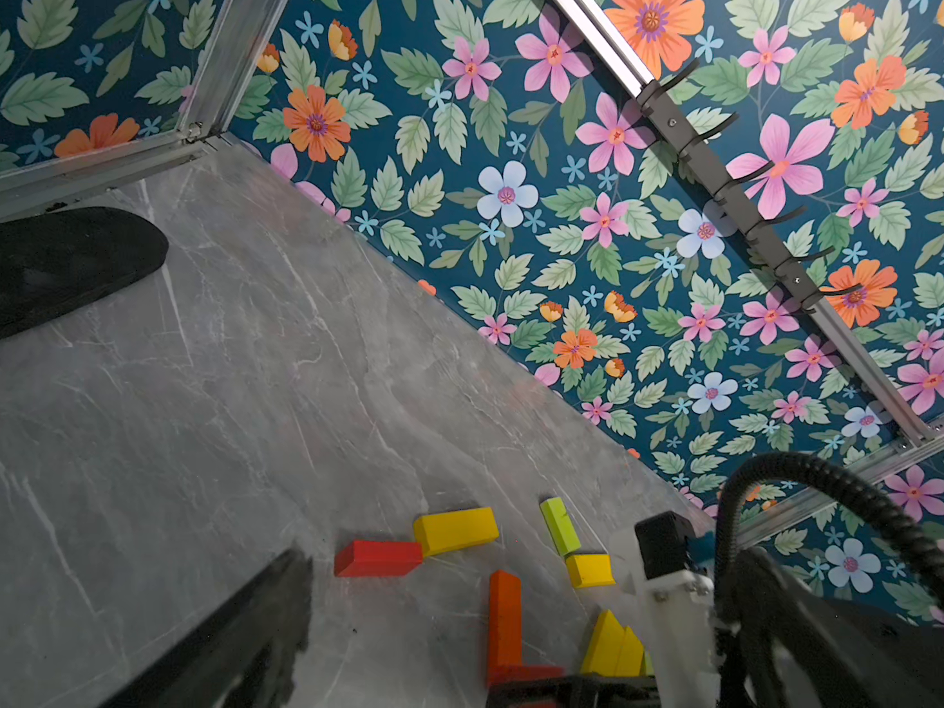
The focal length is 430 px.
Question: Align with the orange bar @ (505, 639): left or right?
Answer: Left for the orange bar @ (505, 639).

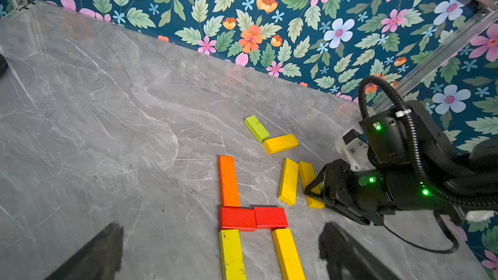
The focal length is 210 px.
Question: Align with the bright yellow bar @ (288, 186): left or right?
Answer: Right for the bright yellow bar @ (288, 186).

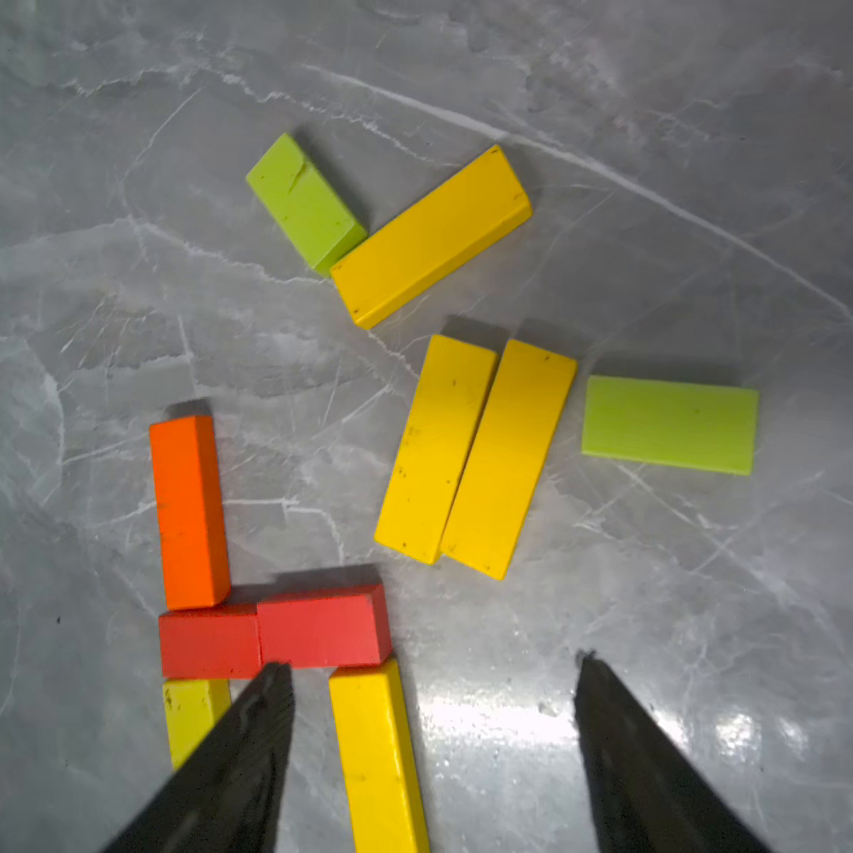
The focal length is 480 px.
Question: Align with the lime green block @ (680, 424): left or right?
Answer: Right for the lime green block @ (680, 424).

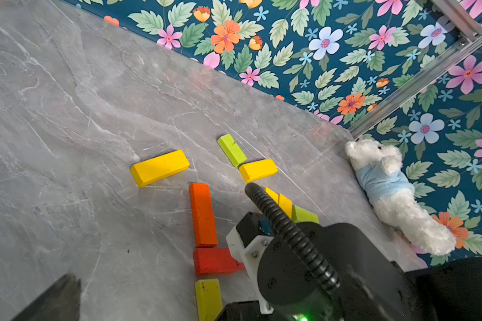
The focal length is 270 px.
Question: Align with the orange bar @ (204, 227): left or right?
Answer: Left for the orange bar @ (204, 227).

